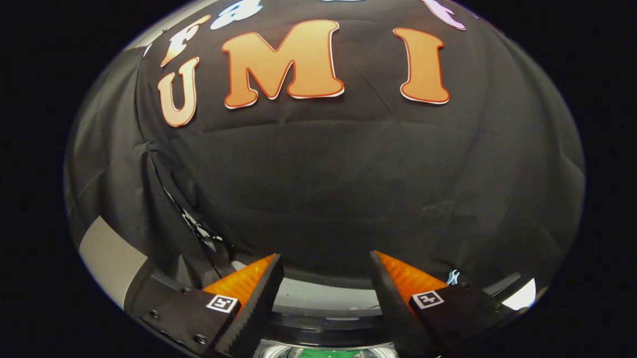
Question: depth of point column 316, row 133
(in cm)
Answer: Maybe 52.1 cm.

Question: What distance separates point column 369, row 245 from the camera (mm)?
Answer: Maybe 738 mm.

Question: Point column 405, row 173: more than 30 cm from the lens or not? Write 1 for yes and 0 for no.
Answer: 1

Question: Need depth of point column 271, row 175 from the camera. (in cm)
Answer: Its depth is about 63.6 cm.

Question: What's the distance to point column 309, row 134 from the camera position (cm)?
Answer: It's 52.6 cm away.

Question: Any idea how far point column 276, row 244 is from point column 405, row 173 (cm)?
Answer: It comes to 73.0 cm.

